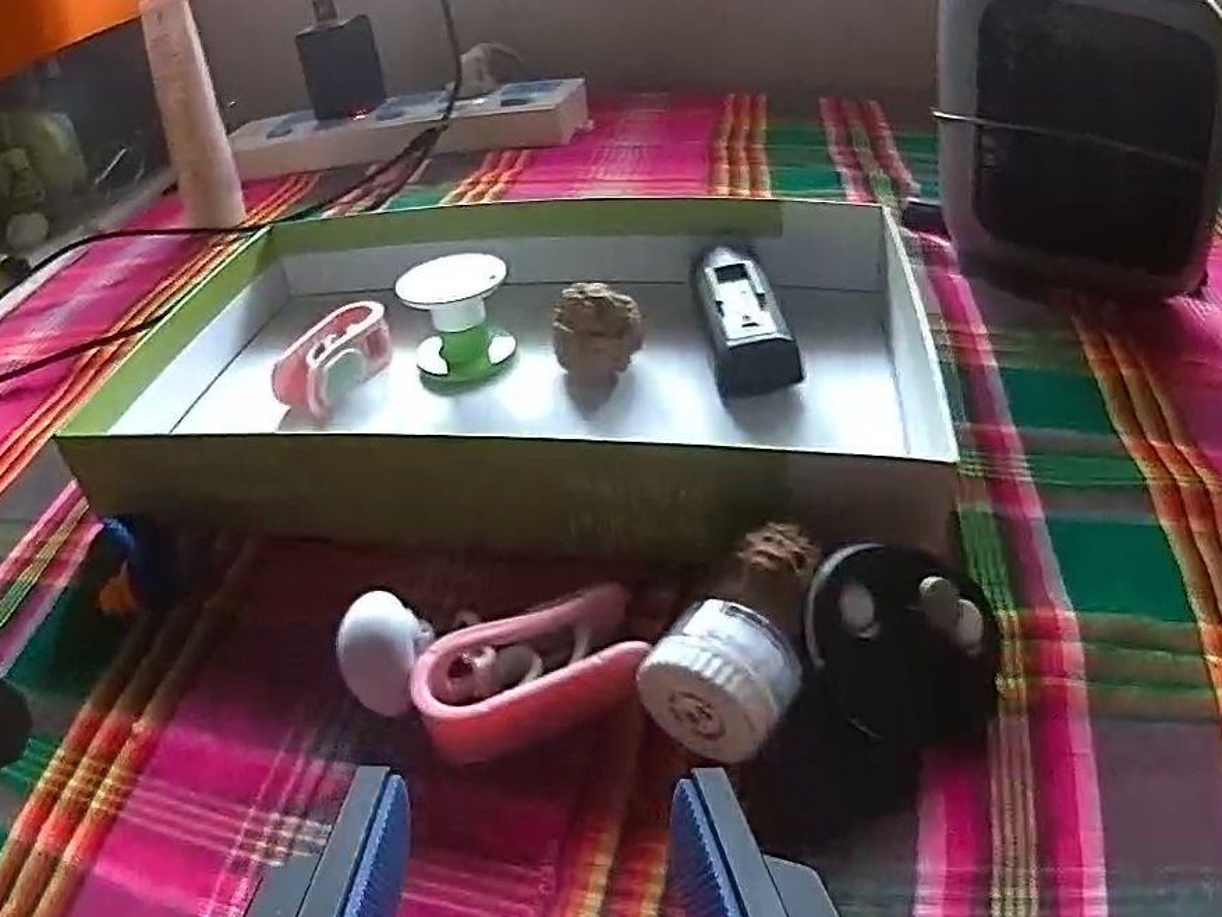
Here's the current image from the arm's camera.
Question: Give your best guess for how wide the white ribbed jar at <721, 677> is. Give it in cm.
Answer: 2.7 centimeters

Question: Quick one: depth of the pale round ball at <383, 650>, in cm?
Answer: 17.1 centimeters

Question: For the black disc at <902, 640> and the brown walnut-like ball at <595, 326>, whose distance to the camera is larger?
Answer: the brown walnut-like ball

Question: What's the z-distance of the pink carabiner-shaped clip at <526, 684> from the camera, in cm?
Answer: 16.3 centimeters

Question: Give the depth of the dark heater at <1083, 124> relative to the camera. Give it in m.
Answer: 0.228 meters

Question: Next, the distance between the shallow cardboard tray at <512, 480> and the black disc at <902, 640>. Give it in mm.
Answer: 92 millimeters

